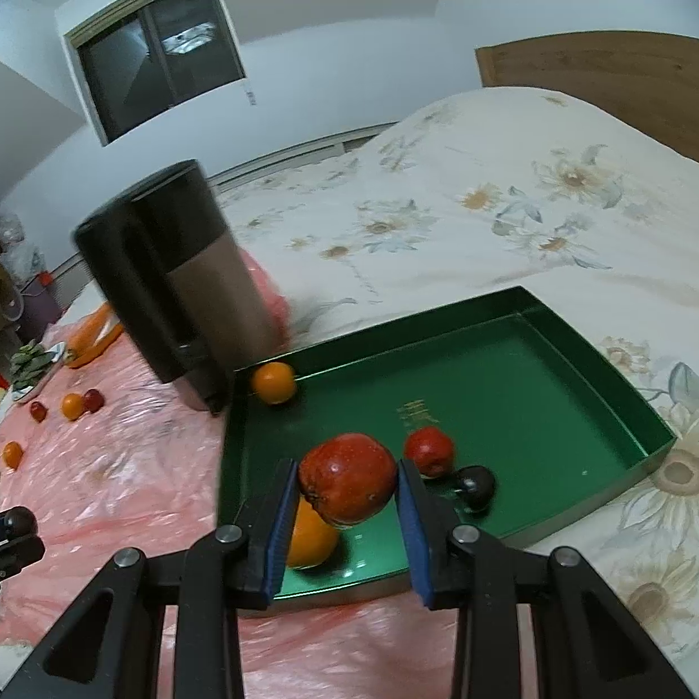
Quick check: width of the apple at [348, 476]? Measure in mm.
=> 32mm
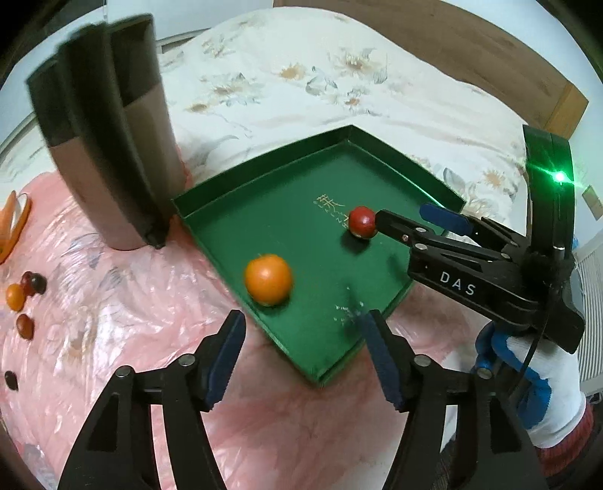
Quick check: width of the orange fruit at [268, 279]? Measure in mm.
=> 37mm
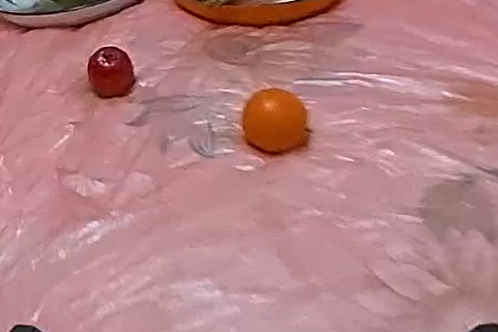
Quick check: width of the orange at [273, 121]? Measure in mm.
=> 42mm
